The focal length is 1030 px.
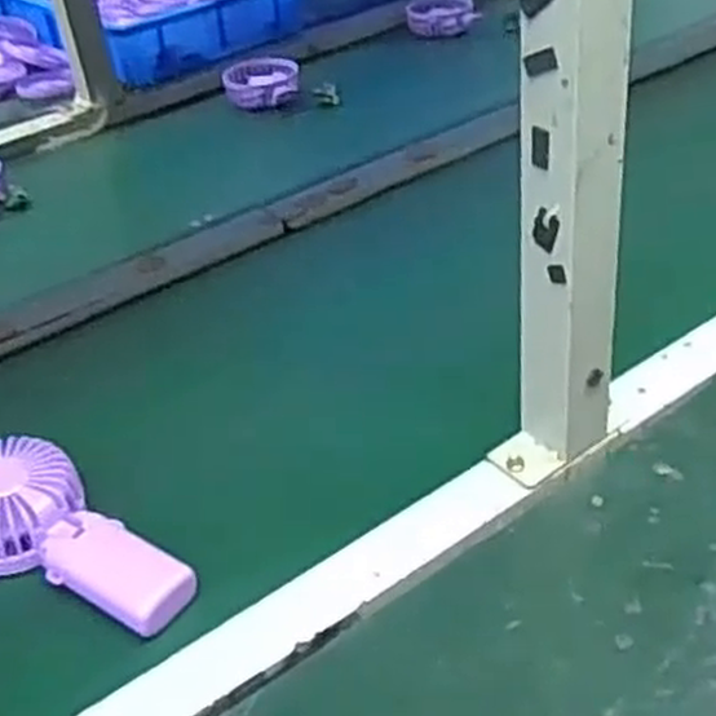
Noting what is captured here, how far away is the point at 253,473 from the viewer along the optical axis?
29.70 inches

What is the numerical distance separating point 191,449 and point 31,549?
0.143 metres

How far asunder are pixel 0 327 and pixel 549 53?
0.545 meters

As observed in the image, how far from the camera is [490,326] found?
2.707 ft

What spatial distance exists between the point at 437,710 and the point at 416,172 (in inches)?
24.82

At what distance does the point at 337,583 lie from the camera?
1.942ft

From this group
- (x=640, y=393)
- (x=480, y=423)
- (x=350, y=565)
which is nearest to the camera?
(x=350, y=565)

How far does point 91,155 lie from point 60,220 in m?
0.154

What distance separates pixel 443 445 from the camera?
793mm

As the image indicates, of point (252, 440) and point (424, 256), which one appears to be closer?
point (252, 440)

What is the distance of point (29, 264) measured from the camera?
101.7 centimetres

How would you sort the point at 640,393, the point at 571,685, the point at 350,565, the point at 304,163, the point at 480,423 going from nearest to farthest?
the point at 571,685 → the point at 350,565 → the point at 640,393 → the point at 480,423 → the point at 304,163

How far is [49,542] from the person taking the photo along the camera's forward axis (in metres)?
0.624

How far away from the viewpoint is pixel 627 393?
0.715m

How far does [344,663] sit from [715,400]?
32.8 cm

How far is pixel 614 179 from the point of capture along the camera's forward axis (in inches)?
21.88

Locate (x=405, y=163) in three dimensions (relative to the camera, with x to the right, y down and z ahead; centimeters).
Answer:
(4.9, -20.0, 104.4)

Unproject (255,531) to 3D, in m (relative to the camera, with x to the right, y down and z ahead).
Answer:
(-0.074, 0.125, 0.744)

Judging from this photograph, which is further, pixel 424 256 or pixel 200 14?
pixel 200 14

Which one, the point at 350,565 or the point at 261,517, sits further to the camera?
the point at 261,517

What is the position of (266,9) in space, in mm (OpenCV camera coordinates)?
(-126, -481, 1402)

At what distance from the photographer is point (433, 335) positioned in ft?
2.684

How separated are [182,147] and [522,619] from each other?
81.2cm
